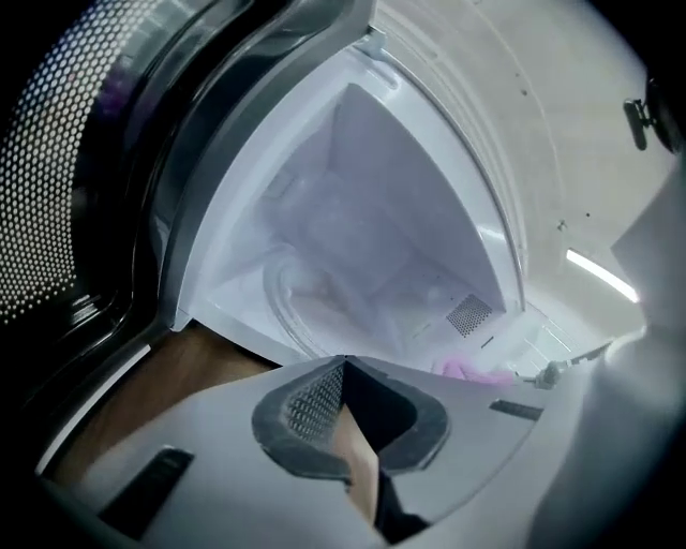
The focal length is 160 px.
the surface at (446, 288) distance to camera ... 25.3 cm
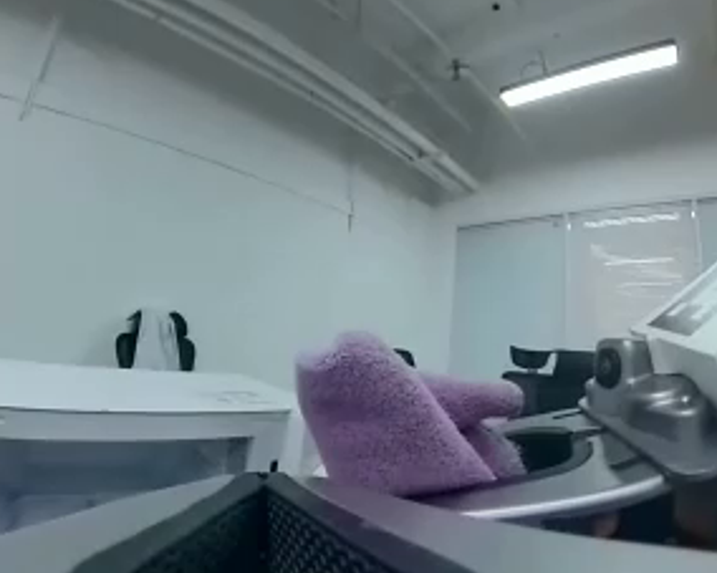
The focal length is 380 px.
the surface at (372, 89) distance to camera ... 312.6 cm
